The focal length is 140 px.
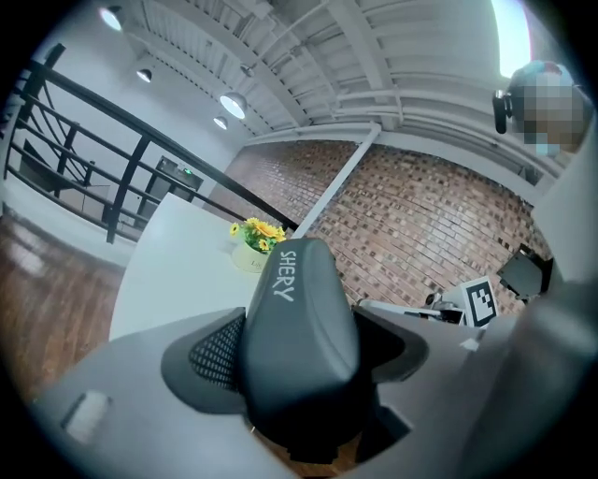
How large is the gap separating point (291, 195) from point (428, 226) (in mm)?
1663

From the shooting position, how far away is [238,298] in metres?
0.314

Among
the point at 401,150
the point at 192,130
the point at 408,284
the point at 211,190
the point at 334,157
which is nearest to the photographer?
the point at 408,284

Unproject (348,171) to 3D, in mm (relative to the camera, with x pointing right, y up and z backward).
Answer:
(515, 697, -1341)

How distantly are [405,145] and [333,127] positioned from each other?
1.111 meters

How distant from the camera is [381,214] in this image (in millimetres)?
1145

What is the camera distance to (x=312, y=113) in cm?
232.9

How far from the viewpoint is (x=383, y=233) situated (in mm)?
1084

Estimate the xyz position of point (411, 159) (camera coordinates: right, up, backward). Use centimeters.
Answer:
(116.7, 81.9, -111.1)

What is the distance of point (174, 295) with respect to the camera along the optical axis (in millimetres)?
198

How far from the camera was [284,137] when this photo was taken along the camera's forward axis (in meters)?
2.961

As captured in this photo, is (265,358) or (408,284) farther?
(408,284)

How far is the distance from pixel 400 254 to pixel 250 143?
5.787 m

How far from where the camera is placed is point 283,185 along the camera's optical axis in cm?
218.5

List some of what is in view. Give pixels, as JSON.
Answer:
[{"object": "dark grey glasses case", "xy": [297, 308]}]

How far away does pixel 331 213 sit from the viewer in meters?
1.458

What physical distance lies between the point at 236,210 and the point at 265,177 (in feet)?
3.100

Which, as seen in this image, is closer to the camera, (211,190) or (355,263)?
(355,263)
